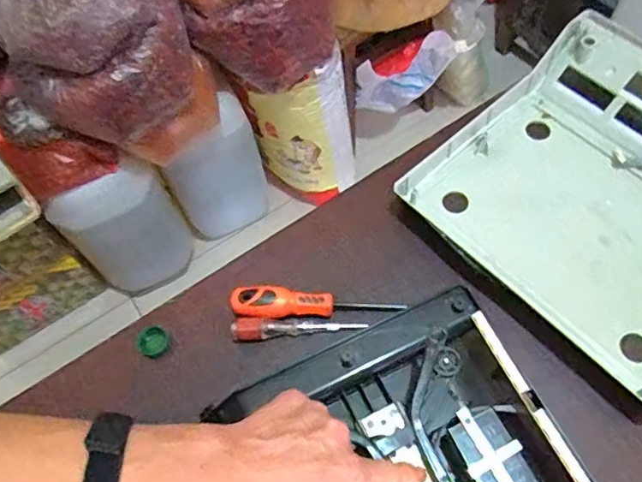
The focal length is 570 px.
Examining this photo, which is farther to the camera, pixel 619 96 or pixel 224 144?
pixel 224 144

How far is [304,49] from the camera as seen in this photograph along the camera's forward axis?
3.589 feet

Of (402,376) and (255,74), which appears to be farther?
(255,74)

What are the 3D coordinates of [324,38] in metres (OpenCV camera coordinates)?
(0.008, -0.392, 1.102)

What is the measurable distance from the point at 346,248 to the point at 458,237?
128 mm

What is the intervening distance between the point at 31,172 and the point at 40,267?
0.980ft

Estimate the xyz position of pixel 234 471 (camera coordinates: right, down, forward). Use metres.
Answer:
(-0.056, 0.150, 0.368)

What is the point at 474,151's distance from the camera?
681 millimetres

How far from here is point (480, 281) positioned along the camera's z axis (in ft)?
2.04

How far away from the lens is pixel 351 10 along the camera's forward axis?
121.7 cm

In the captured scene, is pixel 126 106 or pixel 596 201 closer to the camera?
pixel 596 201

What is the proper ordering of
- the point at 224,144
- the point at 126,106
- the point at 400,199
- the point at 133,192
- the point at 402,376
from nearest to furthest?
the point at 402,376, the point at 400,199, the point at 126,106, the point at 133,192, the point at 224,144

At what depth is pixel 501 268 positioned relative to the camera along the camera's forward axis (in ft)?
2.05

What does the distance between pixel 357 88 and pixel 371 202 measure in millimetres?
862

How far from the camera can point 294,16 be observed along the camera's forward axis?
1061 millimetres

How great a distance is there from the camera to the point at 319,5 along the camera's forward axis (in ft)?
3.53

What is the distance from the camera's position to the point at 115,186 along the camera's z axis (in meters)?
1.13

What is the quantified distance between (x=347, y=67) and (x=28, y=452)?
1190mm

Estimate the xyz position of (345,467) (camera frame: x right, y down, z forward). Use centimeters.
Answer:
(1.7, 15.5, 38.8)

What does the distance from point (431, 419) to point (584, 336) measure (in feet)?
0.61

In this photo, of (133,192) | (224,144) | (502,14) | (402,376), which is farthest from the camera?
(502,14)

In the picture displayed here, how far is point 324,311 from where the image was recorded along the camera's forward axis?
23.42 inches

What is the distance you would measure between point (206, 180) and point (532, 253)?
89.6 centimetres
